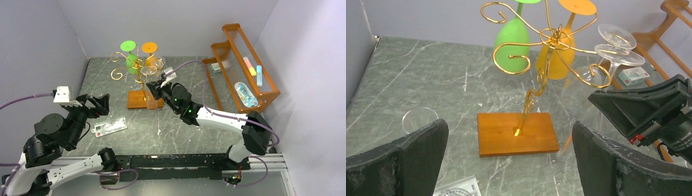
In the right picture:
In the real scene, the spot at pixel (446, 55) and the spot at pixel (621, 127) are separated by 60.0 centimeters, point to point.
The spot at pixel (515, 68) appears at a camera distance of 47.1 centimeters.
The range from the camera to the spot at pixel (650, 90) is 30.2 centimeters.
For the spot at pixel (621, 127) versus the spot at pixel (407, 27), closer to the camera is the spot at pixel (621, 127).
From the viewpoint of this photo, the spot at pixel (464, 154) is 53.3 centimeters away.
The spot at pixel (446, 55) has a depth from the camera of 72.9 centimeters.
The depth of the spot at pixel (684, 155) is 28.2 centimeters.
